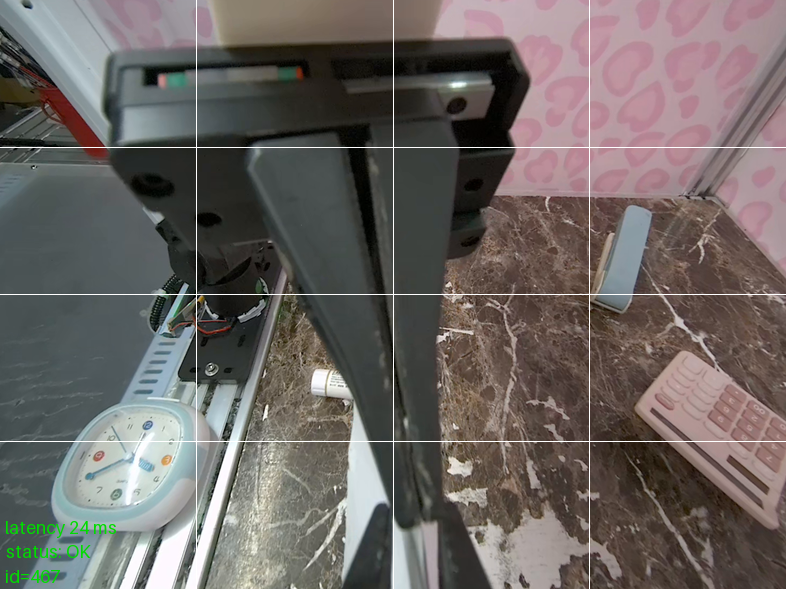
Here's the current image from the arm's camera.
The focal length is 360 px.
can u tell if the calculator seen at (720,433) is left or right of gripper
The answer is right.
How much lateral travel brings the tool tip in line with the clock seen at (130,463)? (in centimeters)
23.2 centimetres to the left, roughly.
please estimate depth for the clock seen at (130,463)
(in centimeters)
Depth: 29.8 centimetres.
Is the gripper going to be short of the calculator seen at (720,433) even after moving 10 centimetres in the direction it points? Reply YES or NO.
YES
